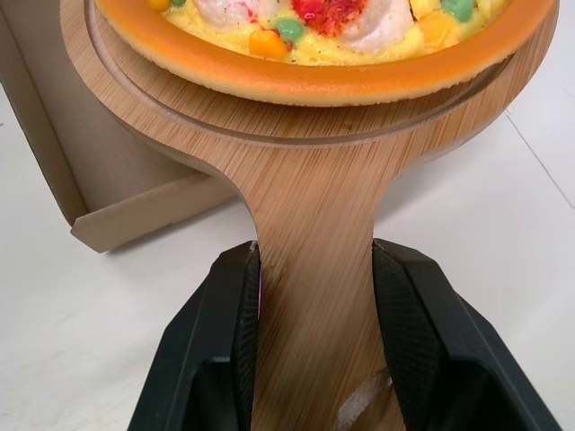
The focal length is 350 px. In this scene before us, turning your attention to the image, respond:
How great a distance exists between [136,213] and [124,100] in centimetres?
4.9

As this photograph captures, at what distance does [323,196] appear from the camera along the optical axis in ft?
0.332

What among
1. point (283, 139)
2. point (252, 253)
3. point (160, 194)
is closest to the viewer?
point (252, 253)

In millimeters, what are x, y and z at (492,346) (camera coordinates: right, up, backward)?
(36, -23, -61)

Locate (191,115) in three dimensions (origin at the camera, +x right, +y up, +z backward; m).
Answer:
(-0.031, 0.033, -0.112)

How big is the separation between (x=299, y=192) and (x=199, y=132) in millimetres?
39

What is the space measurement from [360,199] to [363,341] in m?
0.038

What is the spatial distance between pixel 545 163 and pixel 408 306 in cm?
25.6

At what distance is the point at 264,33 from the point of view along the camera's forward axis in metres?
0.105

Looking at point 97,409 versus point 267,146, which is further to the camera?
point 97,409

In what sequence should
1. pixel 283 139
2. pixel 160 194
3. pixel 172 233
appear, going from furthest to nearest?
pixel 172 233 > pixel 160 194 > pixel 283 139

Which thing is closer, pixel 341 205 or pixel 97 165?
pixel 341 205

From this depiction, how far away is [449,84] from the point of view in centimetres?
9.7

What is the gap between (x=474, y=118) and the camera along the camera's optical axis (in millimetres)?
113

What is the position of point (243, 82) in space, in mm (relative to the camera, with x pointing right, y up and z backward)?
(-12, 36, -92)

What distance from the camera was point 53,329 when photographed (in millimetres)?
165

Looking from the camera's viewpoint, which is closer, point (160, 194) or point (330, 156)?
point (330, 156)

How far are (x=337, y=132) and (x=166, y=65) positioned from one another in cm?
5.3

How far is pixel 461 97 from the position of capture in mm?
115

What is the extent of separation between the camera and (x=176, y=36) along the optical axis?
0.319 ft

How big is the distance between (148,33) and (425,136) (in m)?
0.087

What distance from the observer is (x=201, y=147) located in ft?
0.363

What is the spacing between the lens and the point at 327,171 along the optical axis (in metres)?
0.104
